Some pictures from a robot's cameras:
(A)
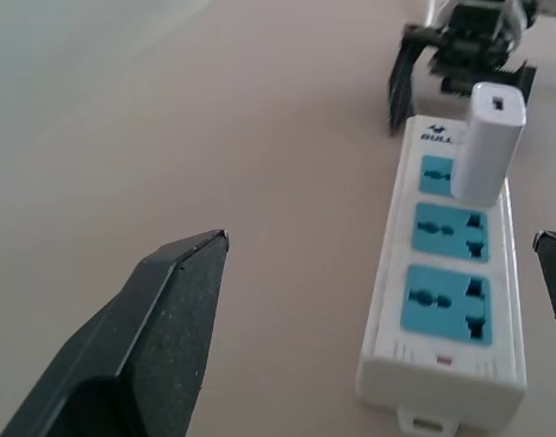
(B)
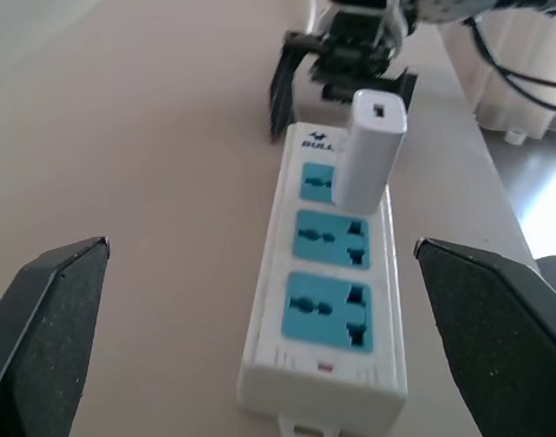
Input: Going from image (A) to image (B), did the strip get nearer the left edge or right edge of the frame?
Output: Left edge.
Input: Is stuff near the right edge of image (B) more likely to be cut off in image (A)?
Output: Yes.
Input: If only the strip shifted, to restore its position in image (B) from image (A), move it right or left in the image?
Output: Left.
